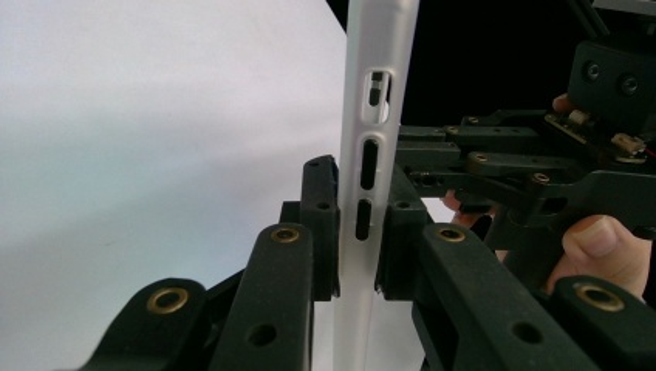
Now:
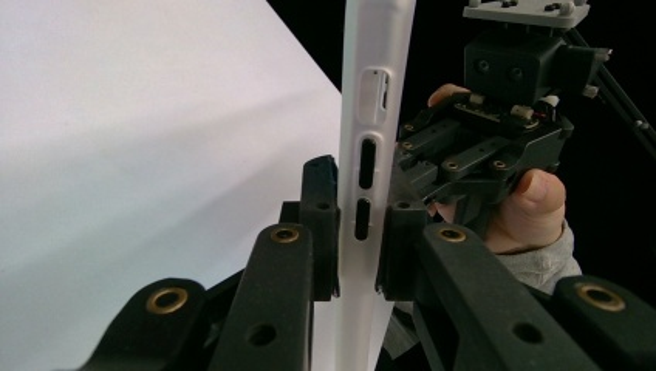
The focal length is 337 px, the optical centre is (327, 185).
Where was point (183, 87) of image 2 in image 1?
[264, 93]
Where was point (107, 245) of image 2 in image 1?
[193, 234]
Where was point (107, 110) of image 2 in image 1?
[202, 107]
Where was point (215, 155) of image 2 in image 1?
[287, 162]
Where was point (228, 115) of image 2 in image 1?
[299, 124]
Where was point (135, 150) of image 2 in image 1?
[221, 148]
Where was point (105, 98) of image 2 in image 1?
[202, 95]
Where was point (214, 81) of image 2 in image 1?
[289, 90]
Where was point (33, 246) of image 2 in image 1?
[136, 225]
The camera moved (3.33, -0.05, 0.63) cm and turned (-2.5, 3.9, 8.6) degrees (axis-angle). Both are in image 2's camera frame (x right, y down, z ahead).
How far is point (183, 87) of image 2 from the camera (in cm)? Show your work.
Match in image 1: (264, 93)
Lens distortion: small
Without the rotation = (264, 93) rotated by (2.5, -3.9, -8.6) degrees = (224, 88)
Shift in x = 224 − 183 = 41 px
Pixels from centre = 224 − 327 = -103 px
Depth = (focal length × move right − pixels from centre × move ahead) ÷ shift = (337 × 3.33 − (-103) × 0.63) ÷ 41 = (1122.21 − (-64.89)) ÷ 41 = 1187.1 ÷ 41 = 29.0 cm
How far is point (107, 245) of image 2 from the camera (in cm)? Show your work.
Match in image 1: (193, 234)
Lens distortion: small
Without the rotation = (193, 234) rotated by (2.5, -3.9, -8.6) degrees = (175, 242)
Shift in x = 175 − 107 = 68 px
Pixels from centre = 175 − 327 = -152 px
Depth = (focal length × move right − pixels from centre × move ahead) ÷ shift = (337 × 3.33 − (-152) × 0.63) ÷ 68 = (1122.21 − (-95.76)) ÷ 68 = 1217.97 ÷ 68 = 17.9 cm
